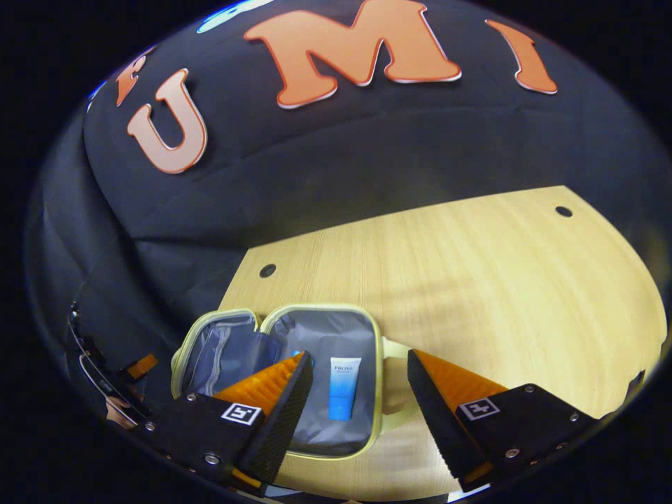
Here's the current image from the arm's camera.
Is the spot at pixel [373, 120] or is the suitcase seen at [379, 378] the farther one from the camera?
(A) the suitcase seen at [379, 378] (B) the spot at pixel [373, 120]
(B)

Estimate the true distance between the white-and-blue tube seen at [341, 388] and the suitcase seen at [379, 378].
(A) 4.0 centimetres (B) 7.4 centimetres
(B)

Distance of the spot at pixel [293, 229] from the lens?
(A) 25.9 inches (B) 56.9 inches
(A)

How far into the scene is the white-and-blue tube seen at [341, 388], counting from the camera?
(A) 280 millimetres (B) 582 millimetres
(A)

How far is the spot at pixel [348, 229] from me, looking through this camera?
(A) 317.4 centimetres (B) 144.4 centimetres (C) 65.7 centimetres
(C)

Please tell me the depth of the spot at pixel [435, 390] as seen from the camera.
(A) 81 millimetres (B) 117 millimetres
(A)

